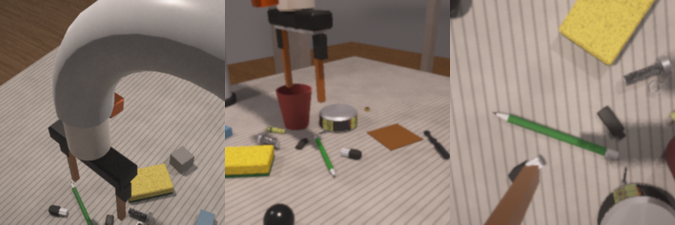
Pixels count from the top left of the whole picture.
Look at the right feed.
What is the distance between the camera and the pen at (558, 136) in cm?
Estimated at 26 cm.
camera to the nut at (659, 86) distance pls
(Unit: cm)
Roughly 24 cm.
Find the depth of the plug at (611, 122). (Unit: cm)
Estimated at 25 cm.
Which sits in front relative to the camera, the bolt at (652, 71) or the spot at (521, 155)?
It's the bolt at (652, 71).
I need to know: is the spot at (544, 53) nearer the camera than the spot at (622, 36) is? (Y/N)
N
